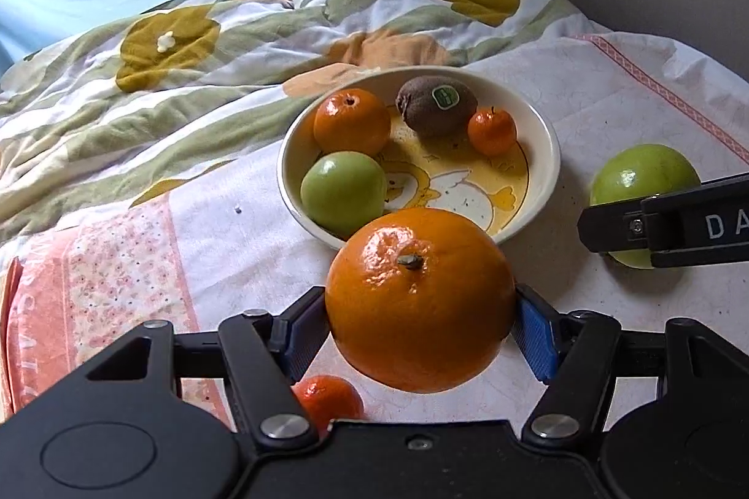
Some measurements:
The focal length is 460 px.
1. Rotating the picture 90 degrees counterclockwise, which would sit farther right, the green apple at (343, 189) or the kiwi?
the green apple
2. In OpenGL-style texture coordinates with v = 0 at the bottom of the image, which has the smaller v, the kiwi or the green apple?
the green apple
